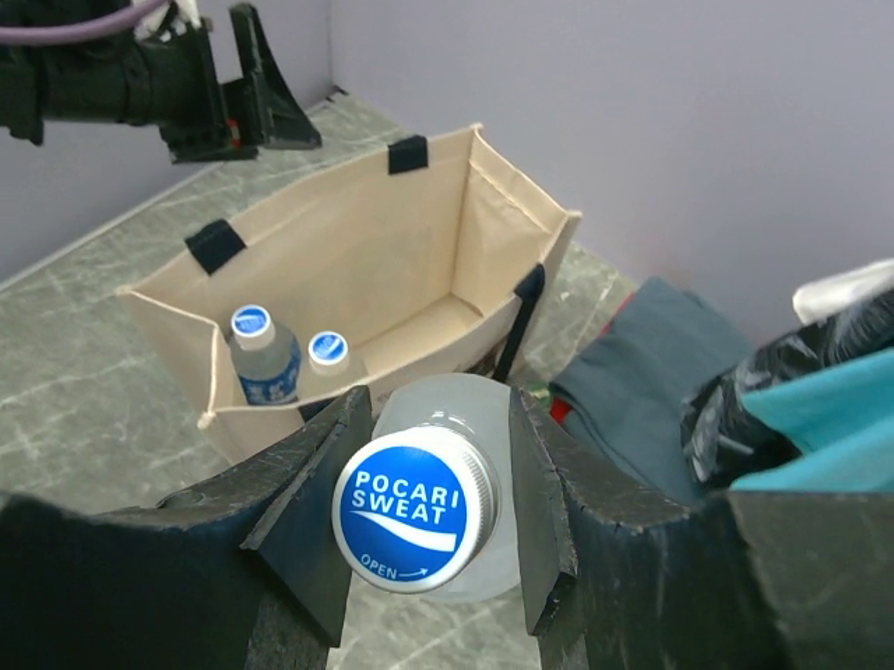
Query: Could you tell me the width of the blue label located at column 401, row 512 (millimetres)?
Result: 24 mm
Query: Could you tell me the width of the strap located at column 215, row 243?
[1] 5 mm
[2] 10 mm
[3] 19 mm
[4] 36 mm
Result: 4
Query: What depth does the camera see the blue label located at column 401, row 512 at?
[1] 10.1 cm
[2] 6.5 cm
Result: 1
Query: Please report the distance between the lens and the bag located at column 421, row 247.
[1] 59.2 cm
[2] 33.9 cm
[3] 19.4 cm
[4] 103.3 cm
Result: 1
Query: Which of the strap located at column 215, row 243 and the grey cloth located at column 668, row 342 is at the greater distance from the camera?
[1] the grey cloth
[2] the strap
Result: 1
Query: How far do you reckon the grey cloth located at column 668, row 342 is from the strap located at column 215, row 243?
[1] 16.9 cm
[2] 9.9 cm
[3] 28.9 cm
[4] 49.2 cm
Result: 4
